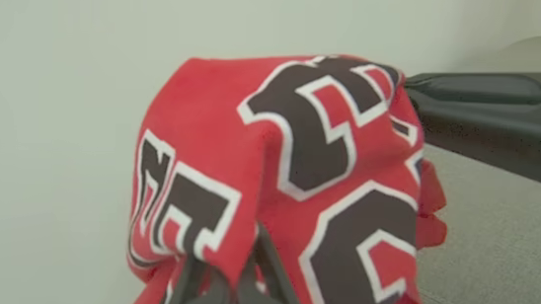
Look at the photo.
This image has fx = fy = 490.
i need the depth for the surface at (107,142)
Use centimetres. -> ~55.6 cm
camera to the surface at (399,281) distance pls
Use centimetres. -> ~13.2 cm
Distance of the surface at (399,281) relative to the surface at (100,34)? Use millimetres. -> ~463 mm
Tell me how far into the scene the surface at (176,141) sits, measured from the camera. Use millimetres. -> ~124 mm
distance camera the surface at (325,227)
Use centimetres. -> ~12.3 cm
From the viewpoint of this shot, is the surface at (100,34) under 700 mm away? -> Yes
